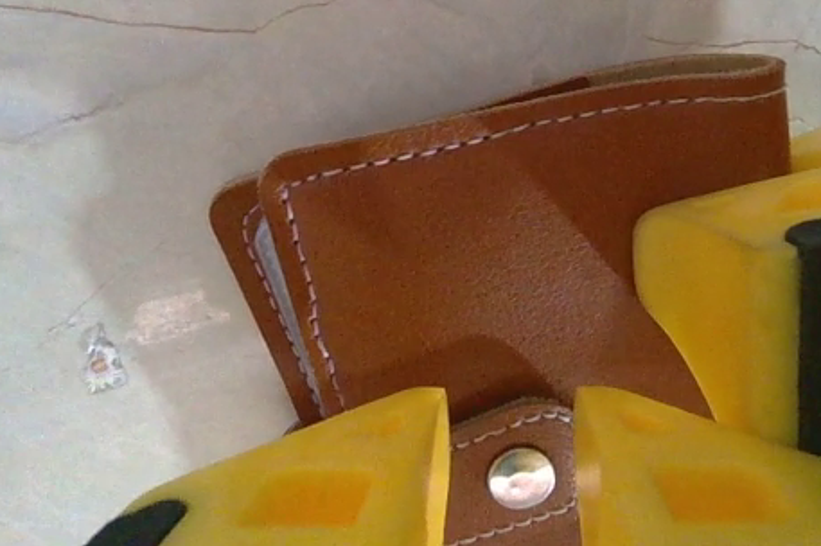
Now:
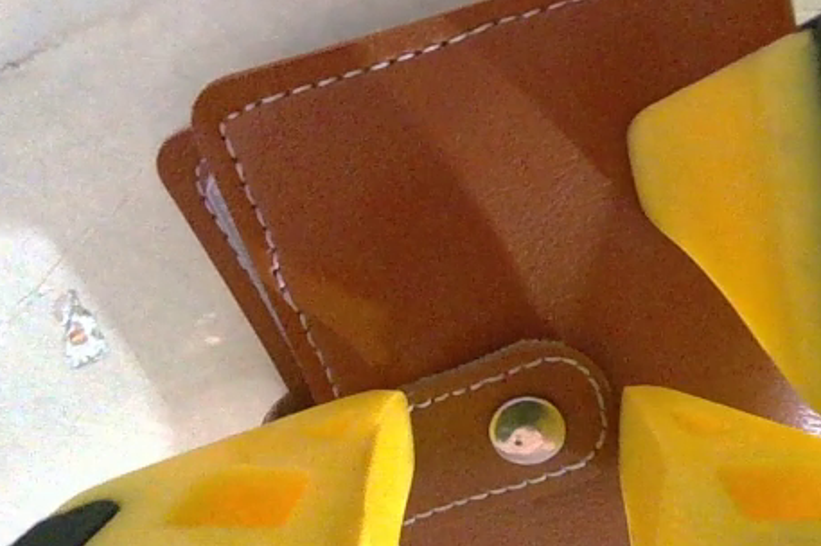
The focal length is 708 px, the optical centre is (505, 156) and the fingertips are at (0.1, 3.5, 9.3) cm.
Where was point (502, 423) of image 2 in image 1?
[500, 471]
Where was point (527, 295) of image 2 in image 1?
[532, 359]
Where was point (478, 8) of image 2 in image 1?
[520, 109]
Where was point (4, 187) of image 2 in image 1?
[51, 226]
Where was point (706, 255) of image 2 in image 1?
[684, 342]
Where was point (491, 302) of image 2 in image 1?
[501, 364]
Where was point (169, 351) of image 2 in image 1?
[185, 384]
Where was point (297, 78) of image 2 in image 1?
[355, 156]
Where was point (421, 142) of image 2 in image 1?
[456, 220]
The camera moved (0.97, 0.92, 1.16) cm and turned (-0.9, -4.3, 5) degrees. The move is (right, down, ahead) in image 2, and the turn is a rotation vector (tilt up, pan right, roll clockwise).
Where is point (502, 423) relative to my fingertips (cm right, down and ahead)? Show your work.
Same point in image 1: (500, 471)
Lens distortion: small
With the camera's turn undone = (500, 471) rotated by (0.9, 4.3, -5) degrees = (580, 456)
Parallax in x = 580 - 502 = 78 px
Pixels from centre = 580 - 505 = 75 px
Depth = (focal length * move right - pixels from centre * move ahead) / parallax = (708 * 0.97 - 75 * 1.16) / 78 = (686.76 - 87) / 78 = 599.76 / 78 = 7.7 cm
Right of the camera = (x - centre x) * depth / focal length = (502 - 505) * 7.7 / 708 = 0.0 cm
Down from the camera = (y - centre y) * depth / focal length = (423 - 156) * 7.7 / 708 = 2.9 cm
Offset = (right, down, depth) - fingertips = (0.0, 2.9, 7.7) - (0.1, 3.5, 9.3) = (-0.1, -0.6, -1.6) cm
Between the fingers? maybe
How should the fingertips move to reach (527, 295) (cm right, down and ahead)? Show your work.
Same point in image 1: (532, 359)
Lens distortion: small
With the camera's turn undone = (532, 359) rotated by (0.9, 4.3, -5) degrees = (602, 343)
Parallax in x = 602 - 527 = 75 px
Pixels from centre = 602 - 505 = 97 px
Depth = (focal length * move right - pixels from centre * move ahead) / parallax = (708 * 0.97 - 97 * 1.16) / 75 = (686.76 - 112.52) / 75 = 574.24 / 75 = 7.7 cm
Right of the camera = (x - centre x) * depth / focal length = (527 - 505) * 7.7 / 708 = 0.2 cm
Down from the camera = (y - centre y) * depth / focal length = (295 - 156) * 7.7 / 708 = 1.5 cm
Offset = (right, down, depth) - fingertips = (0.2, 1.5, 7.7) - (0.1, 3.5, 9.3) = (0.1, -2.0, -1.6) cm
Between the fingers? no
